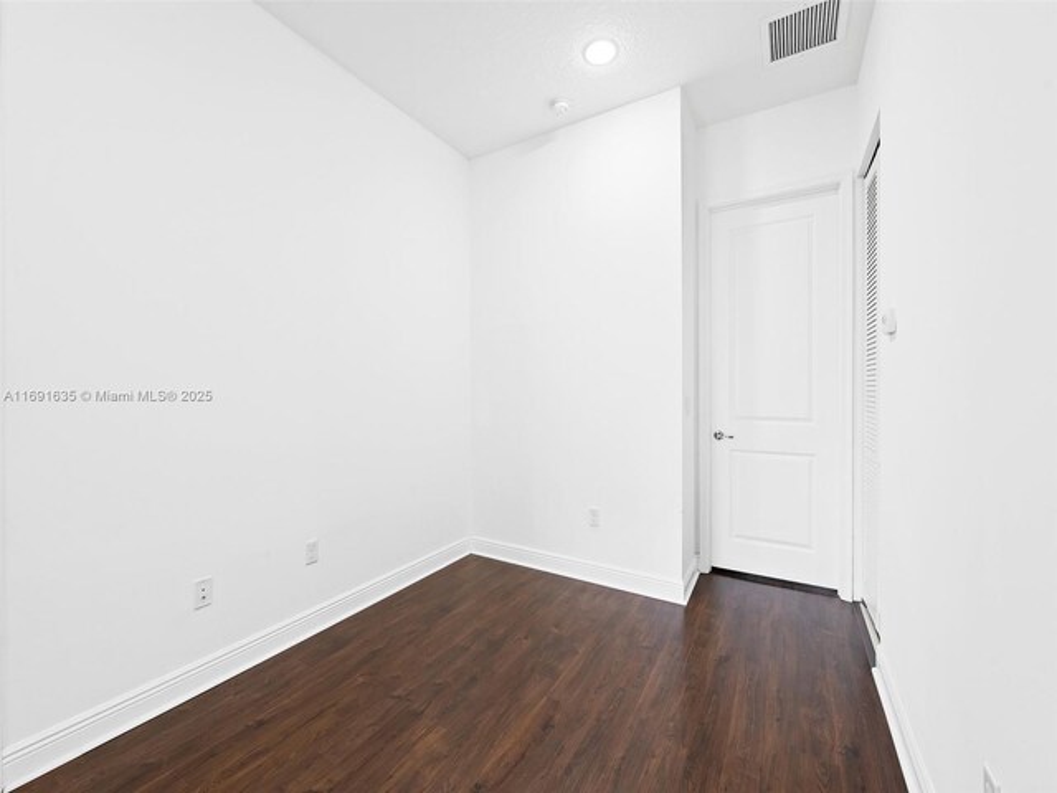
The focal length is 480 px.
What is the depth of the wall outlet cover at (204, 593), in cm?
191.2
